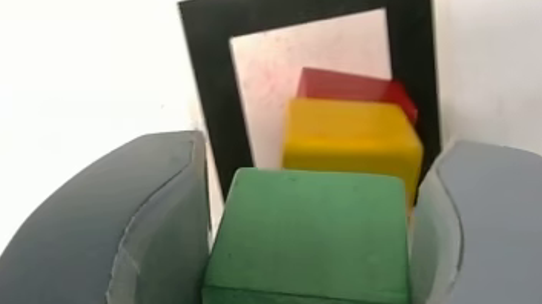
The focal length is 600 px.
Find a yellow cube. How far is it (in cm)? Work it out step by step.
Position in the image: (329, 134)
Opposite edges: (287, 120), (421, 161)
Size in pixels = √((421 - 287)² + (161 - 120)²) = 140 px
Real size ≈ 4.2 cm
Depth = focal length · real size / size in pixels = 600 · 4.2 / 140 = 18.0 cm
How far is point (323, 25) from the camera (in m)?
0.237
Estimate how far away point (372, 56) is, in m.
0.239
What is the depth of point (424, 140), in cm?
25.1
